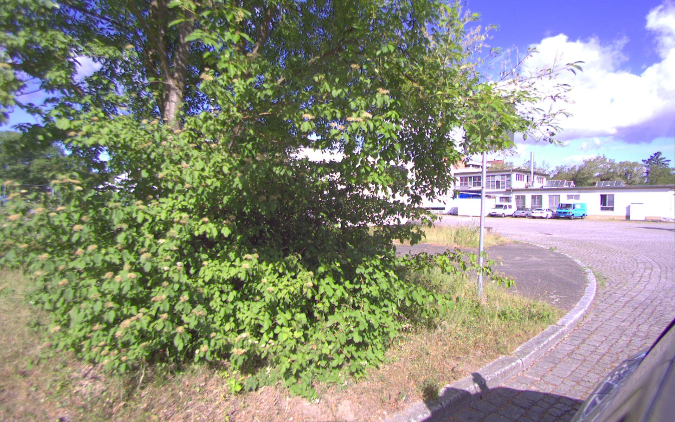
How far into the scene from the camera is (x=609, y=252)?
39.0 ft

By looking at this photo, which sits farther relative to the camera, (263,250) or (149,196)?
(263,250)

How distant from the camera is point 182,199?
2.48m

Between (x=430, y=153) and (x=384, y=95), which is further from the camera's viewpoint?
(x=430, y=153)

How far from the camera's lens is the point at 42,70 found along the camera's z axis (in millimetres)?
2325

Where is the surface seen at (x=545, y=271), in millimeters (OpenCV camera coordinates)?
(4624, 1348, 7611)

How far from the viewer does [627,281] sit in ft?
23.4

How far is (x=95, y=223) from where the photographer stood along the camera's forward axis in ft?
7.34

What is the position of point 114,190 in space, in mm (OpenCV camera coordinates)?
(-1601, -116, 2558)

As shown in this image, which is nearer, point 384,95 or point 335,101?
point 384,95

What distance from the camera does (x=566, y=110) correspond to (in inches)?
109

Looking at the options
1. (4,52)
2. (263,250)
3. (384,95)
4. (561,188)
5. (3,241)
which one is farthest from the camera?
(561,188)

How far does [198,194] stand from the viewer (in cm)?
228

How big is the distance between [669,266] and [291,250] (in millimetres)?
10150

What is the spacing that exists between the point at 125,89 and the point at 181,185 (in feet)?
5.16

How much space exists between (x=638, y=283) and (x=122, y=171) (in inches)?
353

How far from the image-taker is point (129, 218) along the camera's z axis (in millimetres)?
2212

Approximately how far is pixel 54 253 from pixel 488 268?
307 inches

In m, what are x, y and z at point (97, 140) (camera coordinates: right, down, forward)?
(-1.39, -0.37, 2.06)

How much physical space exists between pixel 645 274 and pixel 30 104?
10974 mm

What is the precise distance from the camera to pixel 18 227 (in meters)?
1.85

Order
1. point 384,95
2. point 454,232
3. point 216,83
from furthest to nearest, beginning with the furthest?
point 454,232
point 216,83
point 384,95

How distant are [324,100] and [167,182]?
1.17 meters
